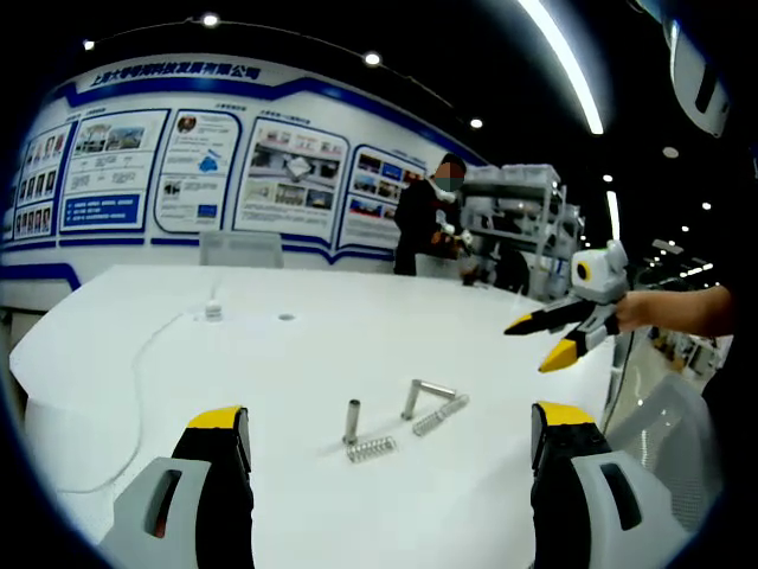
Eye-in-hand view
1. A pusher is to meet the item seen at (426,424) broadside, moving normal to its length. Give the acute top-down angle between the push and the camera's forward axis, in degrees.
roughly 41°
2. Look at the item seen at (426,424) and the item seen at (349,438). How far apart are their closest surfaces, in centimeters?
roughly 7.2 centimetres
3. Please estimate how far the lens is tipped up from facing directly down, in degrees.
roughly 79°
